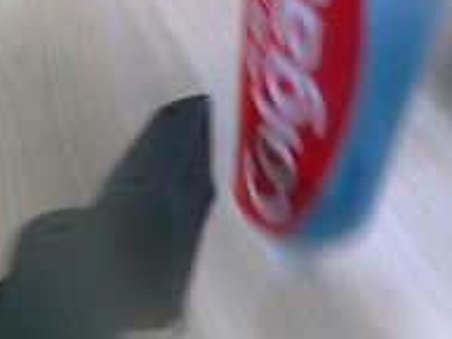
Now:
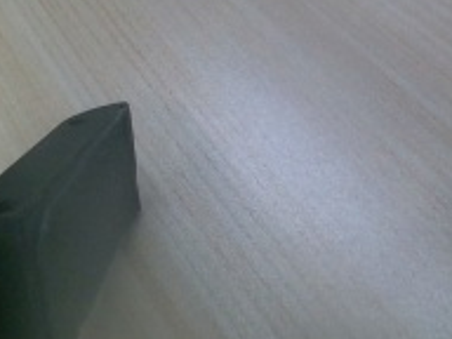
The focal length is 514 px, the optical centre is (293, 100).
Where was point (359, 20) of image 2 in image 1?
out of view
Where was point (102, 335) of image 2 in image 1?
out of view
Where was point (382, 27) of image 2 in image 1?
out of view
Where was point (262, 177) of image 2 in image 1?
out of view
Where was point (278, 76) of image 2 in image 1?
out of view
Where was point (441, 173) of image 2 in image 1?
out of view
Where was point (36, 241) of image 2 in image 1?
on the gripper
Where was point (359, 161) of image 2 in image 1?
out of view
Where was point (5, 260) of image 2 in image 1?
on the gripper
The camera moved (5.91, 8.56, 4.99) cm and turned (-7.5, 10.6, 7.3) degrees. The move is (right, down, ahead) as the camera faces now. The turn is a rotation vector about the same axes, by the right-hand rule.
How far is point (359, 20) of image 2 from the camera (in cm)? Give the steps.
Same point in image 1: out of view, so can't triangulate
Depth by eye ≈ 12.6 cm
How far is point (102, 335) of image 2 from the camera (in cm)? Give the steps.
Same point in image 1: out of view, so can't triangulate
Depth by eye ≈ 9.3 cm
